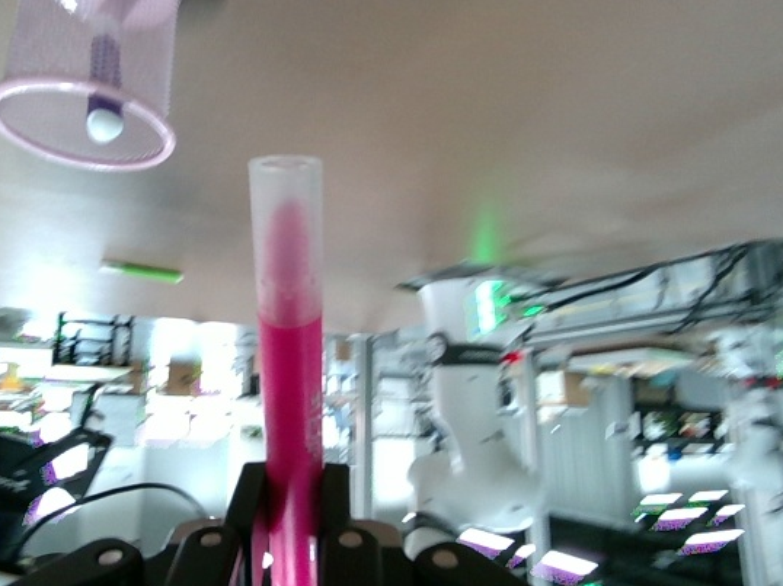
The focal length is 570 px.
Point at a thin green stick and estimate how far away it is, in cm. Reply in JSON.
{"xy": [141, 274], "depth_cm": 94.0}
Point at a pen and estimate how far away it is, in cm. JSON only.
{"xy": [288, 423], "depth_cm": 13.6}
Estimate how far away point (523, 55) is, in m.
0.378
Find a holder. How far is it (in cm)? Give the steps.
Location: (136, 31)
Edge pixels: (9, 50), (171, 58)
Apparent size = √((171 − 9)² + (58 − 50)²) = 162 px
True size ≈ 7.8 cm
Depth = focal length × true size / apparent size = 570 × 7.8 / 162 = 27.4 cm
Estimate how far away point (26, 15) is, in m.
0.279
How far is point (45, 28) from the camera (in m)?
0.274
